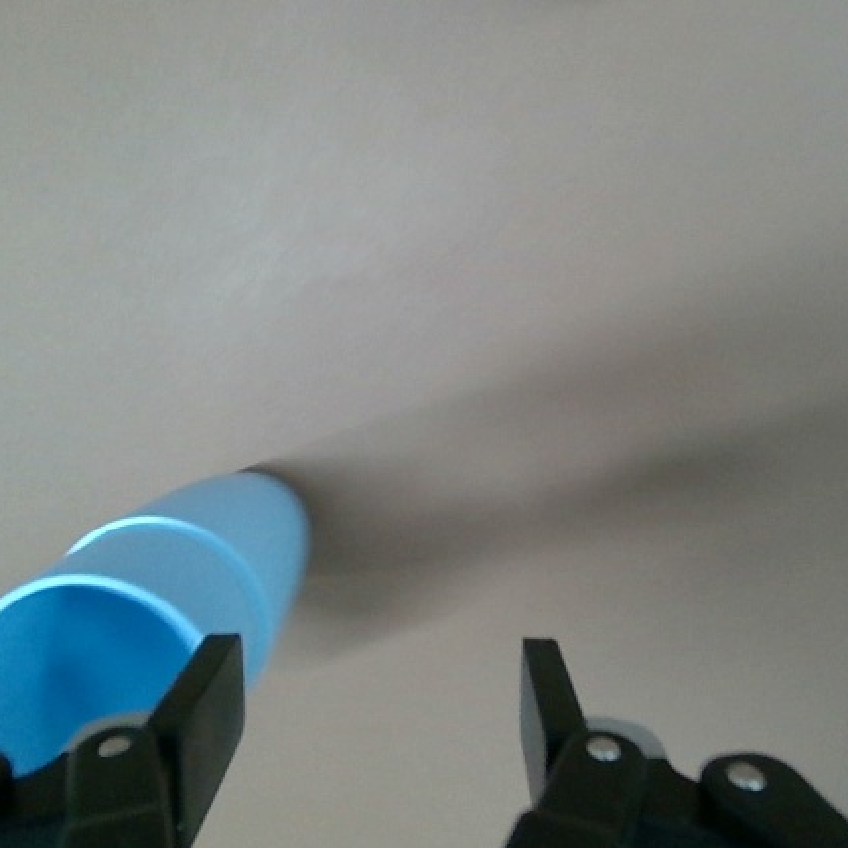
the blue cup seen at (87,641) horizontal offset from tool tip:
left by 105 mm
the blue cup seen at (87,641) distance along gripper axis:
87 mm
